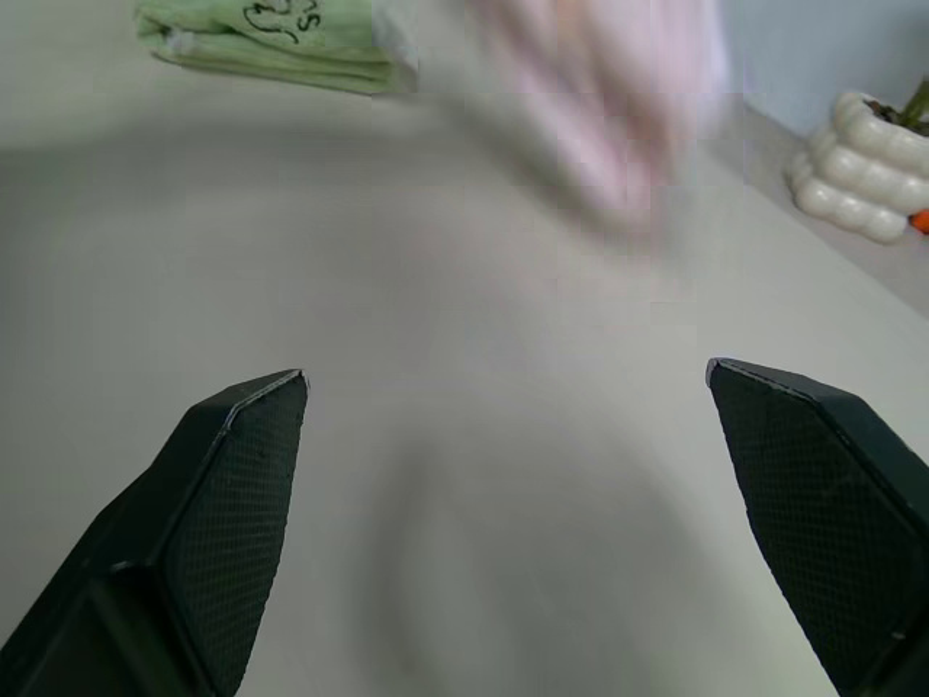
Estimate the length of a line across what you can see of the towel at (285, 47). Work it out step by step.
Actual span ~ 14.8 cm
Edges: (147, 47), (389, 47)
Apparent span = 389 - 147 = 242 px
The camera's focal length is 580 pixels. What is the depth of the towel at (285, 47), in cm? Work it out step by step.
Distance from the camera = focal length * actual span / apparent span = 580 * 14.8 / 242 = 35.5 cm
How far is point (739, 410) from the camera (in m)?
0.093
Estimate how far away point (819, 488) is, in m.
0.071
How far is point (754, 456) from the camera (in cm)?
8.8
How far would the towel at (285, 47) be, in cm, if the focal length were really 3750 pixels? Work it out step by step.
Distance from the camera = focal length * actual span / apparent span = 3750 * 14.8 / 242 = 229.3 cm
